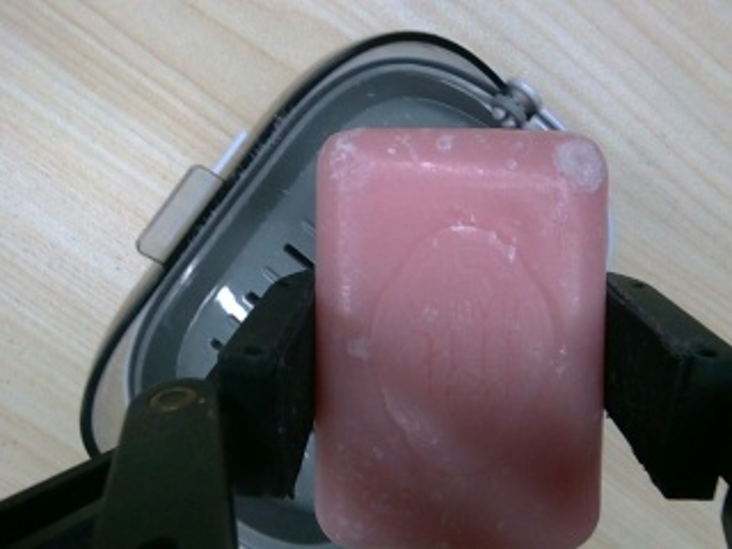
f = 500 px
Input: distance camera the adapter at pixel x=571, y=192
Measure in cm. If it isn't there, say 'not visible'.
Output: not visible
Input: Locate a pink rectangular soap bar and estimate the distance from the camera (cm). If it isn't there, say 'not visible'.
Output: x=458, y=344, 8.2 cm
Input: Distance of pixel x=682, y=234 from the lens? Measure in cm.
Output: 15.9
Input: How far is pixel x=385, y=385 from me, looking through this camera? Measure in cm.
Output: 8.4
